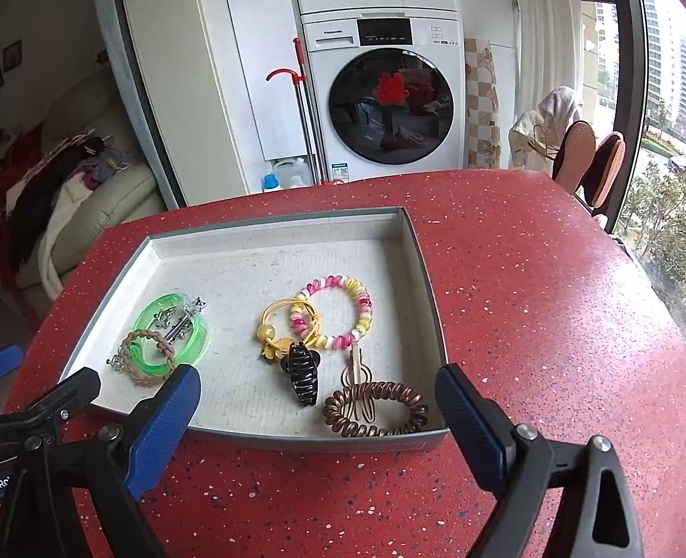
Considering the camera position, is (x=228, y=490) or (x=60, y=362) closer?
(x=228, y=490)

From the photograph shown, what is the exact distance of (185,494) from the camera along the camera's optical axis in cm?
14.0

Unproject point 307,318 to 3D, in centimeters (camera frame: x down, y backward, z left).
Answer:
(3.1, -23.5, 2.8)

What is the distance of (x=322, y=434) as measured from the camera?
0.170 meters

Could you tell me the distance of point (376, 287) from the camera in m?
0.257

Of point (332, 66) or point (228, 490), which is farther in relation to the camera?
point (332, 66)

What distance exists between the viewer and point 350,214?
0.290m

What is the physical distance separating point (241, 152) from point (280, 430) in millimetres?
981

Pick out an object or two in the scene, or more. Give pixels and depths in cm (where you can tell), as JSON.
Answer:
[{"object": "red speckled table", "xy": [549, 317], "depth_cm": 21.5}, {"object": "brown coil hair tie", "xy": [374, 413]}, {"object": "yellow hair tie", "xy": [274, 321]}, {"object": "pink-and-yellow beaded bracelet", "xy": [363, 309]}, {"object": "green bangle", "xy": [197, 342]}, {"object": "braided brown bracelet", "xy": [145, 377]}]

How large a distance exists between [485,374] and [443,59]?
3.871ft

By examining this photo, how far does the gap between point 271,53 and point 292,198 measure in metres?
0.939

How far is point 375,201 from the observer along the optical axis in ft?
1.212

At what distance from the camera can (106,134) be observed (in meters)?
0.956

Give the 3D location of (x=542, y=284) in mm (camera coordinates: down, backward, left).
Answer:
(5, -241, -186)

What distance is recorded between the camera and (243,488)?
5.75 inches

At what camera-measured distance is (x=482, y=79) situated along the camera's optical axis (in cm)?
98.7

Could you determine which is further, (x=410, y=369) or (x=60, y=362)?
(x=60, y=362)

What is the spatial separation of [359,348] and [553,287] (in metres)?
0.191
